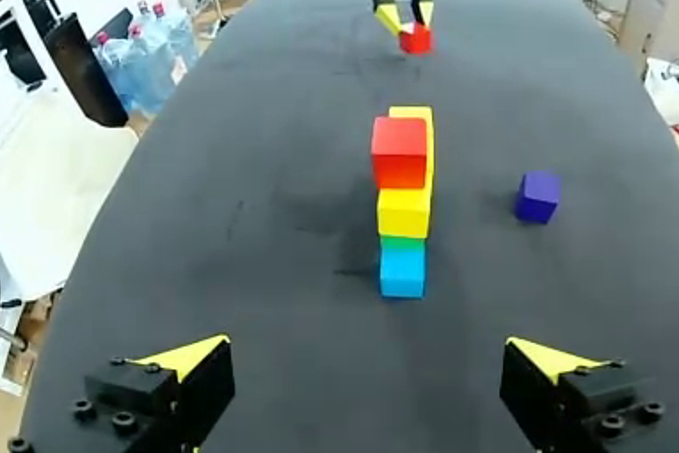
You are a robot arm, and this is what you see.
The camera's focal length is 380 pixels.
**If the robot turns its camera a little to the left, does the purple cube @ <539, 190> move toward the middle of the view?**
no

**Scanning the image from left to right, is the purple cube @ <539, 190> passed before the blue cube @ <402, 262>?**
no

